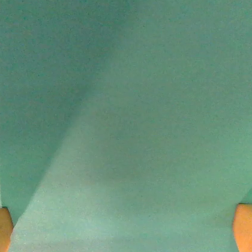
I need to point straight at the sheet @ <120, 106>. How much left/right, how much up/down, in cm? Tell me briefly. 0.0 cm to the left and 4.7 cm up, roughly.
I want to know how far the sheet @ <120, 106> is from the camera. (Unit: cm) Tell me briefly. Around 7.4 cm.
